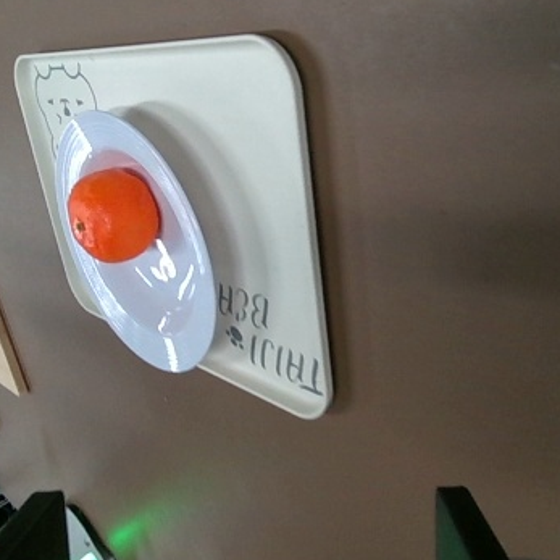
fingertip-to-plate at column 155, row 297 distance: 15.8 in
